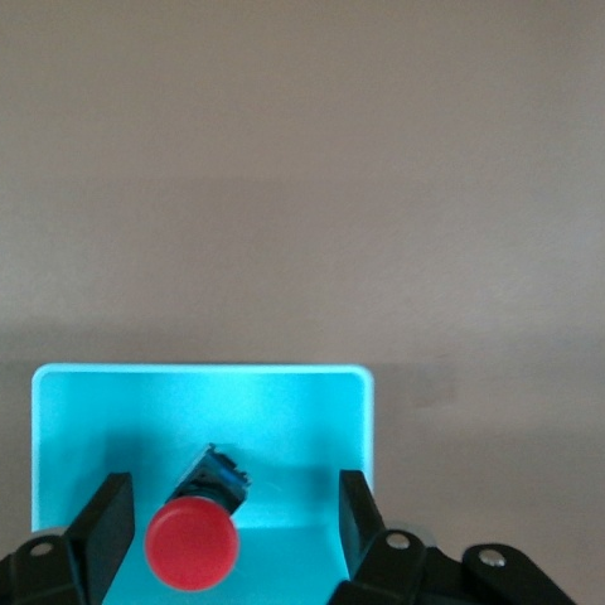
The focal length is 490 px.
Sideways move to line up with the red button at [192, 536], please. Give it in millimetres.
20 mm to the left or so.
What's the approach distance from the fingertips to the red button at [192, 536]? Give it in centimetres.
Around 2.6 cm to go.
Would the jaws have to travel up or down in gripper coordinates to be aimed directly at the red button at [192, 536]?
Shift down.
